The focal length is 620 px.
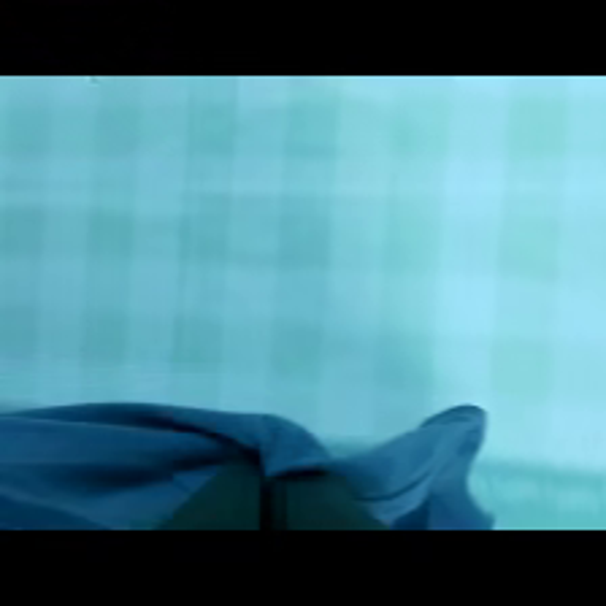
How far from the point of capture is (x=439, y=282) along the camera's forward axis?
0.451 metres

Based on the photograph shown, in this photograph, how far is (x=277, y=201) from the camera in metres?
0.477

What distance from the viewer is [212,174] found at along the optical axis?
48.9 cm

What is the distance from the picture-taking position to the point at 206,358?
484 millimetres

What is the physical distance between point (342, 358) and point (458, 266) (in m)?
0.107

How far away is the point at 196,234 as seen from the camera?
1.605ft

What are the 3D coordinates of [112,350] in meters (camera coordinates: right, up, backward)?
(-0.122, -0.010, -0.500)

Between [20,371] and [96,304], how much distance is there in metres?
0.087

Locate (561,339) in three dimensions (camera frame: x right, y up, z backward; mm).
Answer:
(207, -1, -432)

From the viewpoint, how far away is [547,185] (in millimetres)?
437

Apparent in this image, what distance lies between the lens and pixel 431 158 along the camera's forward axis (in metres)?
0.452

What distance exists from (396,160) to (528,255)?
117mm

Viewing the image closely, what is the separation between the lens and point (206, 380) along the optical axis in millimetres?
483

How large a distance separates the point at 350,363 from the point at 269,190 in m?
0.147

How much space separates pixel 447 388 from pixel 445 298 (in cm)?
6.5

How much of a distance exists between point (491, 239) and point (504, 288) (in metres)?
0.036

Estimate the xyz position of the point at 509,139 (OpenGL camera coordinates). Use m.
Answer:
(0.176, 0.141, -0.443)

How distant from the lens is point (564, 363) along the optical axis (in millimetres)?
431
